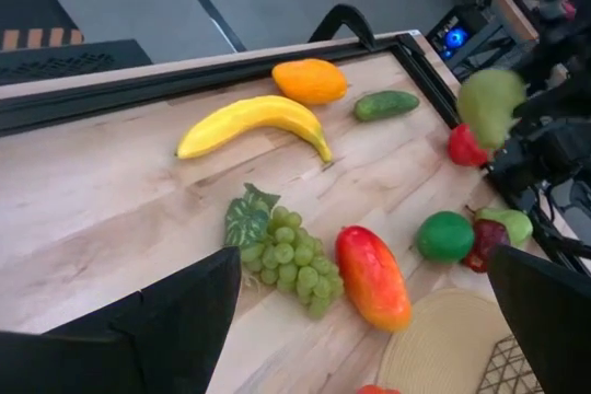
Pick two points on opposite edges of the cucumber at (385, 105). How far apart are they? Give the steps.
Actual size ≈ 4.1 cm
Opposite edges: (383, 91), (388, 116)
Apparent size = sqrt((388 - 383)^2 + (116 - 91)^2) = 25 px
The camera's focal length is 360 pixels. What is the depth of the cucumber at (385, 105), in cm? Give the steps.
Distance = focal length * actual size / apparent size = 360 * 4.1 / 25 = 59.0 cm
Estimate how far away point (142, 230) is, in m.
0.302
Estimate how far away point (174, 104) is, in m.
0.378
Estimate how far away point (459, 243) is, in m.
0.469
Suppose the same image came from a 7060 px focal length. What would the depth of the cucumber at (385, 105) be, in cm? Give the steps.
Distance = focal length * actual size / apparent size = 7060 * 4.1 / 25 = 1157.8 cm
